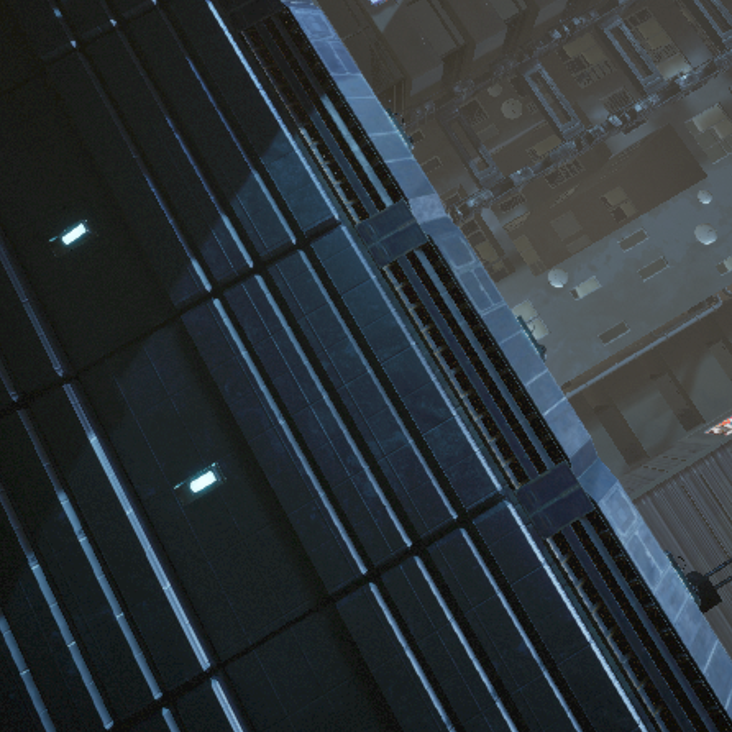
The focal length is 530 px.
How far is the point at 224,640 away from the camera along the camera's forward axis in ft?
31.9

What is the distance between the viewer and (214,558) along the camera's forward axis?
9850 millimetres

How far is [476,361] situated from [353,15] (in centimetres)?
1804

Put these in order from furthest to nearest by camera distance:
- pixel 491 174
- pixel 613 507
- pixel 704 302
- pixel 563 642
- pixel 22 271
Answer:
pixel 704 302
pixel 491 174
pixel 22 271
pixel 613 507
pixel 563 642

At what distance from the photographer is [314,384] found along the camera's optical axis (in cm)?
980

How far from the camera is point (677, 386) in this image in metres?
23.5

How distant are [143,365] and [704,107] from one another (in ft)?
85.0

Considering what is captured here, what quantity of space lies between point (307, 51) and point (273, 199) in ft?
11.5

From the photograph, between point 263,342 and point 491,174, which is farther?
point 491,174

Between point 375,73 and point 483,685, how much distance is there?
68.7 feet

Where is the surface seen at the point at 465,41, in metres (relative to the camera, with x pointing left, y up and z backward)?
(-4.07, 13.21, -20.61)

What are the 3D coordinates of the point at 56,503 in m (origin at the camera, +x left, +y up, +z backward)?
(5.59, -2.46, -9.88)

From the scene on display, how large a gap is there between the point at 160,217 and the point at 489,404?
24.1 feet

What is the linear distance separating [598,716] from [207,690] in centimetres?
669

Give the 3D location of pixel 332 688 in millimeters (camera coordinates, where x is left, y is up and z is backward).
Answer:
(567, -5645, -9548)

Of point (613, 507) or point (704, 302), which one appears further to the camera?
point (704, 302)

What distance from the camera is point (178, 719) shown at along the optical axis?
9.62m

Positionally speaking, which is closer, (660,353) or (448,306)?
(448,306)

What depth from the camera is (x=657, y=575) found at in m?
9.90

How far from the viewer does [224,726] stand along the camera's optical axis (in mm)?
9388

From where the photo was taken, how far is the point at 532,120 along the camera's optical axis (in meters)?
23.0

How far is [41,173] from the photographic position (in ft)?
35.0

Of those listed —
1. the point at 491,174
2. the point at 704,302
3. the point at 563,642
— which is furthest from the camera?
the point at 704,302
